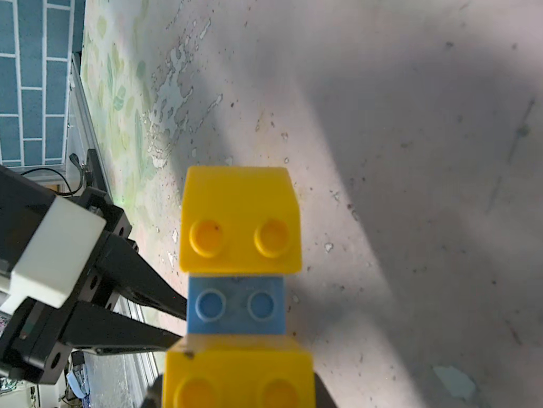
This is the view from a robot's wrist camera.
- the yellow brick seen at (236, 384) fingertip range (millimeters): 25
